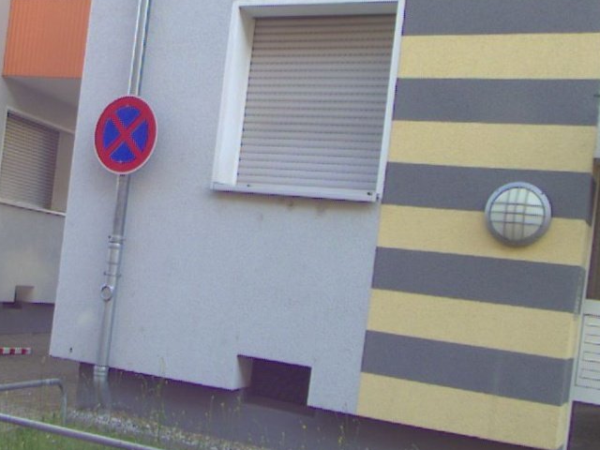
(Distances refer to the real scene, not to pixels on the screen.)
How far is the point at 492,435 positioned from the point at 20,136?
32.7ft

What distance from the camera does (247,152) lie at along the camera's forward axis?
722 centimetres

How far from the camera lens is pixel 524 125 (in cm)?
625

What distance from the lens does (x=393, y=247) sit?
21.3ft

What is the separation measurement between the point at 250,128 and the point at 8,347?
6.80m

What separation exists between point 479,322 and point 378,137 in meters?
1.51

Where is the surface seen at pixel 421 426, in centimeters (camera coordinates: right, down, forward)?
(78, 128, 629)

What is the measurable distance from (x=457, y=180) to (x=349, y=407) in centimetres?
163

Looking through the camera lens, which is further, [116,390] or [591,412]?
[116,390]

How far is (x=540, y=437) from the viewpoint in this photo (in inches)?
238

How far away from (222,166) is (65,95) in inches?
297

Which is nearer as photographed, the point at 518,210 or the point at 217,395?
the point at 518,210

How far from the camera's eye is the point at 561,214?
241 inches

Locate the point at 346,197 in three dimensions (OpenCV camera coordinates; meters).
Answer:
(0.31, -0.18, 6.82)

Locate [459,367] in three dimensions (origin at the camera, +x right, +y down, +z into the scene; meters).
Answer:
(1.01, 0.90, 6.23)

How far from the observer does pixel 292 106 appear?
7139 mm

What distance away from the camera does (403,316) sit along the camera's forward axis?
6429mm

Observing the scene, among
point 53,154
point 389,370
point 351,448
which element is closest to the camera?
point 351,448

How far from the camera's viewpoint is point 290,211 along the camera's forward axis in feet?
22.1

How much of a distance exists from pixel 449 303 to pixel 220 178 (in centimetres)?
187

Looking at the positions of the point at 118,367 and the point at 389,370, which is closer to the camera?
the point at 389,370

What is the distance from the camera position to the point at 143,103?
701 cm

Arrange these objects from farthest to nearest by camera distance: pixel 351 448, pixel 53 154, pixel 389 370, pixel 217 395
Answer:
1. pixel 53 154
2. pixel 217 395
3. pixel 389 370
4. pixel 351 448
